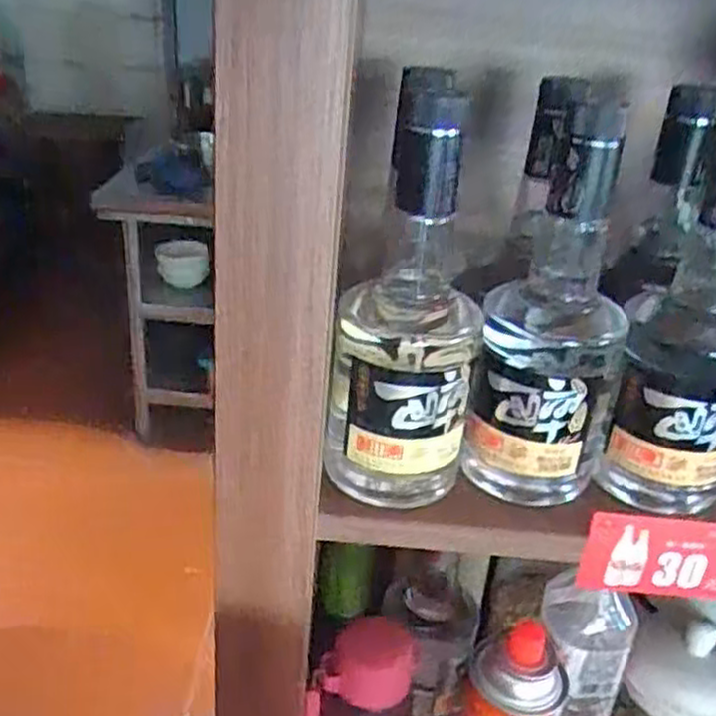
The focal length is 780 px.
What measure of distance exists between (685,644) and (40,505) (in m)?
1.90

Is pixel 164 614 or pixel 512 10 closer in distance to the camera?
pixel 512 10

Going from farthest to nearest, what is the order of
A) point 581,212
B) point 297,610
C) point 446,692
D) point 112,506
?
1. point 112,506
2. point 446,692
3. point 297,610
4. point 581,212

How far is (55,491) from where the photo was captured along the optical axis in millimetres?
2168

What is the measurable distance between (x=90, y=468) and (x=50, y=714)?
2.085 feet

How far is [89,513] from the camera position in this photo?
6.870 ft

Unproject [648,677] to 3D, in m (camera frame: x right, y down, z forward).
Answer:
(0.226, 0.248, 0.613)

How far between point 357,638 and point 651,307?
0.33m

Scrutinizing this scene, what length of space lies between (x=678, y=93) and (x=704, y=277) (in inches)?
5.16

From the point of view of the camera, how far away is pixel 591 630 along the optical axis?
58.7cm

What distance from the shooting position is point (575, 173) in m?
0.41

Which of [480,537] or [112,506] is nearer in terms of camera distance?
[480,537]

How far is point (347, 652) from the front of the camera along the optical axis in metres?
0.59

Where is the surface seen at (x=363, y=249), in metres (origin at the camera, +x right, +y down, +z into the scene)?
(0.004, -0.089, 0.641)

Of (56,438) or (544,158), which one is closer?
(544,158)

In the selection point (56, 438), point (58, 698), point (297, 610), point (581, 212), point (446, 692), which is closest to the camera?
point (581, 212)

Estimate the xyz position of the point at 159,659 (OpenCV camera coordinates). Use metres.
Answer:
(-0.480, 0.730, 1.890)

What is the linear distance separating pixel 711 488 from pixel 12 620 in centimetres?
182.0

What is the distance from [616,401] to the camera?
1.556ft

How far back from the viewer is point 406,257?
1.414 ft

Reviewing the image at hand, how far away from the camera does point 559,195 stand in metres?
0.42

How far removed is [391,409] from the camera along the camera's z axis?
1.379 feet

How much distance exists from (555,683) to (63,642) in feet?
5.40
